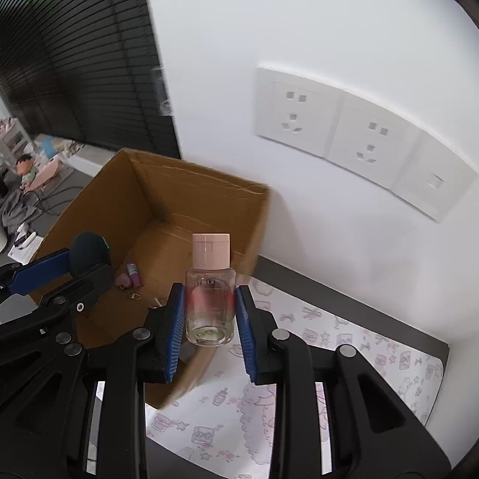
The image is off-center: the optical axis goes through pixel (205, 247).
Operator: How many millimeters is the bottle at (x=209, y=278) from the camera along each axis? The axes are x forward, y right, z up; give signed x, y, z.
Robot: (110, 1, -23)
